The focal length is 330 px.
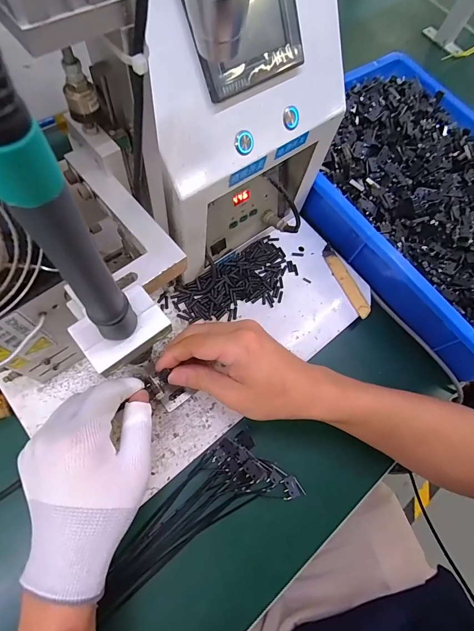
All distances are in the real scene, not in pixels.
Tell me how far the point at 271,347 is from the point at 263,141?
6.69 inches

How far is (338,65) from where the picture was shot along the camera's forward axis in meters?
0.28

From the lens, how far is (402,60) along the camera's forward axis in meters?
0.51

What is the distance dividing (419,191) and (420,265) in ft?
0.37

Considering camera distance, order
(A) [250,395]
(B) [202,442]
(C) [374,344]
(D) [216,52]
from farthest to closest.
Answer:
(C) [374,344] → (B) [202,442] → (A) [250,395] → (D) [216,52]

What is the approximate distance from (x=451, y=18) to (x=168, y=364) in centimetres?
84.5

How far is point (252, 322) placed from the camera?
29.1cm

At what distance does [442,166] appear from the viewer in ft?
1.41

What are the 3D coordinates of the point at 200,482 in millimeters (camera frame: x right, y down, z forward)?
(-36, 165, 324)

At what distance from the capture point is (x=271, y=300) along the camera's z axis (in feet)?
1.27

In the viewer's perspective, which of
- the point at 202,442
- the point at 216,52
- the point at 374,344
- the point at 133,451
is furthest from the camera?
the point at 374,344

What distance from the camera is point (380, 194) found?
40.7 centimetres

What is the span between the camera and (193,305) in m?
0.37

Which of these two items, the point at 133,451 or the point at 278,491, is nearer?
the point at 133,451

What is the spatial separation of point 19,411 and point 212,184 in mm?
281

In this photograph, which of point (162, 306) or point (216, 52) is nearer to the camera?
point (216, 52)

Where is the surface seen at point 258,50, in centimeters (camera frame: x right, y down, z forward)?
(1.5, -18.9, 23.4)

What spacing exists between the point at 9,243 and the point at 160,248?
0.271 feet

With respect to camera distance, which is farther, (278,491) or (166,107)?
(278,491)

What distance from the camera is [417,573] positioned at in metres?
0.41

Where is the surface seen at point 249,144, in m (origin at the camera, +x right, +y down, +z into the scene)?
(0.010, -0.134, 0.258)

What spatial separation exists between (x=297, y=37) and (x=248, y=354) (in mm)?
242

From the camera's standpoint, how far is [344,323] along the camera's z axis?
392 mm
